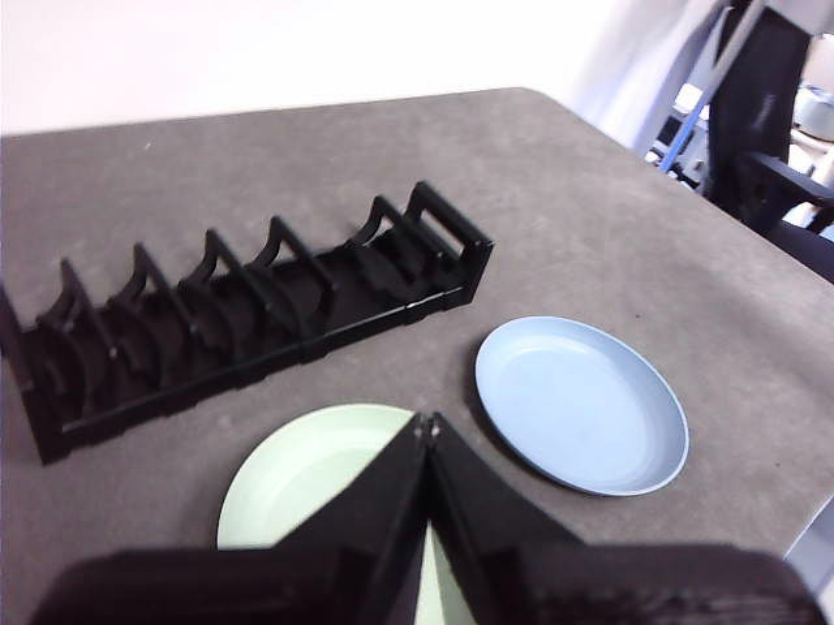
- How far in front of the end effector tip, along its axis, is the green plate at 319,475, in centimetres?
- 25.0 centimetres.
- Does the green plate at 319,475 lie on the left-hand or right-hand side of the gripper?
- Left.
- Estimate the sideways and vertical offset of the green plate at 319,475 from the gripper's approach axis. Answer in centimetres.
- Left 7.8 centimetres and down 19.2 centimetres.
